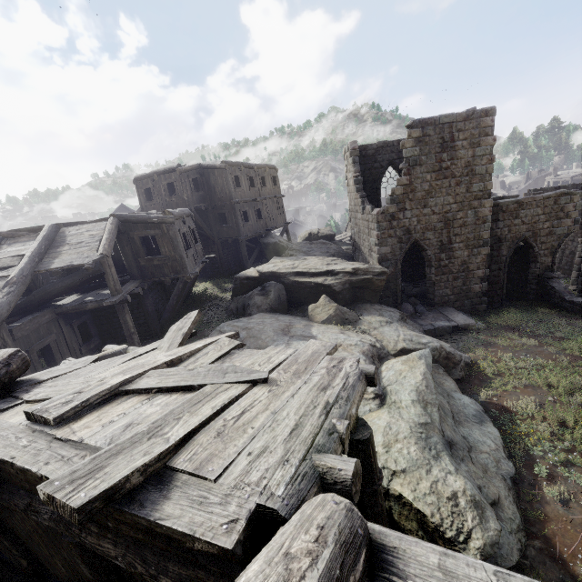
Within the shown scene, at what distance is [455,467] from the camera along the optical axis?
557 cm

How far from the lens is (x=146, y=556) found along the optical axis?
6.85ft

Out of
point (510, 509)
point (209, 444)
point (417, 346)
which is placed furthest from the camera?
point (417, 346)

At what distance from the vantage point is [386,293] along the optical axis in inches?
639

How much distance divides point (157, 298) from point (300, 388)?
45.3 ft

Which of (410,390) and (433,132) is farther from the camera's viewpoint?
(433,132)

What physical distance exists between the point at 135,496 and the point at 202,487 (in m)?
0.50

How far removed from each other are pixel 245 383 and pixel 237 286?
1346 cm

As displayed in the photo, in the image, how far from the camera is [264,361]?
4.16 meters

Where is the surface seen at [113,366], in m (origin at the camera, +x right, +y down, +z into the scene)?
(-2.77, 1.17, 4.53)

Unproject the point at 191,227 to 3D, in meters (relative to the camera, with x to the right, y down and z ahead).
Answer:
(-5.54, -3.52, 16.20)

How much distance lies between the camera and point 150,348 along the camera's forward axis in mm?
5215

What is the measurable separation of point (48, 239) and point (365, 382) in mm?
13545

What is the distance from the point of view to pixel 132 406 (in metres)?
3.21

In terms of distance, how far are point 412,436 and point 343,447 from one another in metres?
4.30

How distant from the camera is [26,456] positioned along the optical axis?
103 inches

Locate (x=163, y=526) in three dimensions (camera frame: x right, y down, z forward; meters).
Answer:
(-0.80, 1.49, 1.83)

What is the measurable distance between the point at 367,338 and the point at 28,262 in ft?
41.2

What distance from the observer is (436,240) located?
50.8 ft

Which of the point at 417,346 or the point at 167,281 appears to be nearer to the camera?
the point at 417,346

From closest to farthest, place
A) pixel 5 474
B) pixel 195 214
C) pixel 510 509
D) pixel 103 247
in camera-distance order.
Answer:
pixel 5 474 → pixel 510 509 → pixel 103 247 → pixel 195 214

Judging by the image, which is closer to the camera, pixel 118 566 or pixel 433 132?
pixel 118 566

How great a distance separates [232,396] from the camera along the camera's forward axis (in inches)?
124
